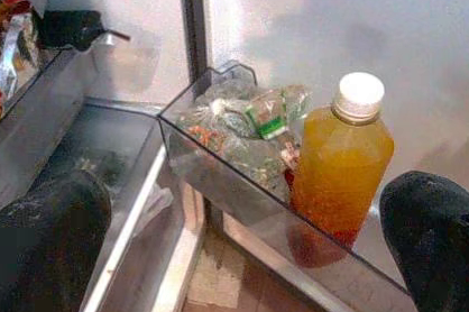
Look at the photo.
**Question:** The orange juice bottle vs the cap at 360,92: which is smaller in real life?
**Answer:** The cap

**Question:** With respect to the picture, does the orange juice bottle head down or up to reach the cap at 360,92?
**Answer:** Up

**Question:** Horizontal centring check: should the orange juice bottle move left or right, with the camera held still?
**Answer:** Left

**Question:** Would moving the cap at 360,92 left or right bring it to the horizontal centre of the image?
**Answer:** Left

